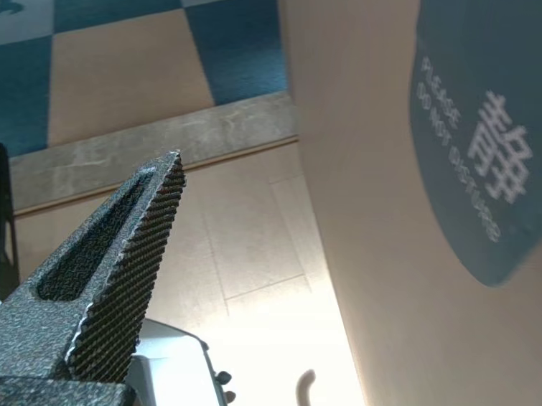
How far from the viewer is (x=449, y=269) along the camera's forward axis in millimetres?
317

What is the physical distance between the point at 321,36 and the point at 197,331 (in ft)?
2.373

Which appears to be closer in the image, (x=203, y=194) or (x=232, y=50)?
(x=203, y=194)

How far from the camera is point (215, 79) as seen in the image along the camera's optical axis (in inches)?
65.56

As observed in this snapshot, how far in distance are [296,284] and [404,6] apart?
885 mm

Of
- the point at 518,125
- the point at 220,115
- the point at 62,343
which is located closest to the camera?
the point at 62,343

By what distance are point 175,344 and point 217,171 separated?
0.665 m

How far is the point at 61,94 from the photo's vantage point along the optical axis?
5.550 feet

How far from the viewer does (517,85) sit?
10.8cm

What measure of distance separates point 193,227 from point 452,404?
0.969m

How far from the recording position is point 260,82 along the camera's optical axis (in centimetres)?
163.4

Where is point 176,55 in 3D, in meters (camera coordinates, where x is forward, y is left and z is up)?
(1.781, 0.352, 0.555)

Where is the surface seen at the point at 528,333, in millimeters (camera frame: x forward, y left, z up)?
(223, -129, -66)

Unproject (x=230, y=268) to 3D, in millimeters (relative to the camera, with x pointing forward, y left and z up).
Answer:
(1176, 97, -163)

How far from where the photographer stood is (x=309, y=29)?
0.753 metres

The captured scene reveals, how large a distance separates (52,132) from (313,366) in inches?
44.54

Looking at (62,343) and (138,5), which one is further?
(138,5)

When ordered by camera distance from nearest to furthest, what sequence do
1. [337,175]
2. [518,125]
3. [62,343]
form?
[62,343], [518,125], [337,175]

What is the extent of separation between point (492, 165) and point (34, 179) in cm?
149.4

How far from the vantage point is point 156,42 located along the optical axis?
1842mm

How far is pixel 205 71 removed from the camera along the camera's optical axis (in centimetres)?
170.1

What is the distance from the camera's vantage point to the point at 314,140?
96.0 cm
